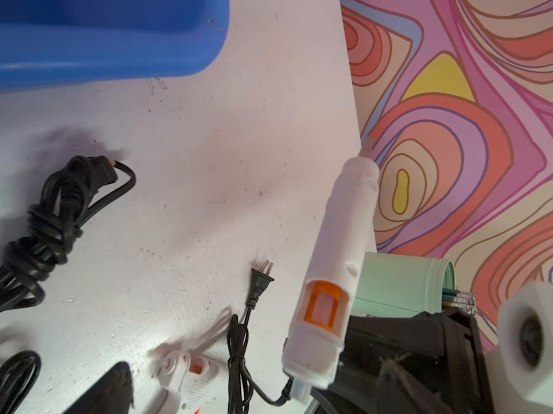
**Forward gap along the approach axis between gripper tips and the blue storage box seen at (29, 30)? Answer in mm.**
That'd be 48 millimeters.

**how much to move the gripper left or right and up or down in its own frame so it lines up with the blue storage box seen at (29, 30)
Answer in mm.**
The gripper should go 75 millimeters to the left and 99 millimeters up.

